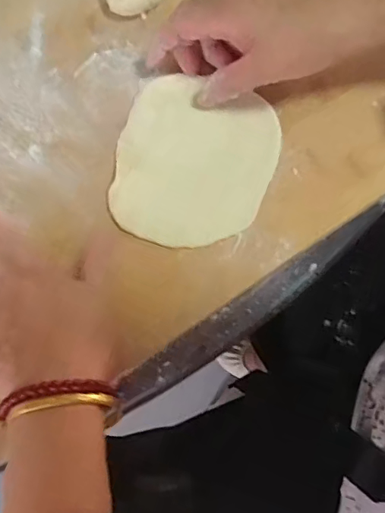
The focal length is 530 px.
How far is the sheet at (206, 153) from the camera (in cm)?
36.0
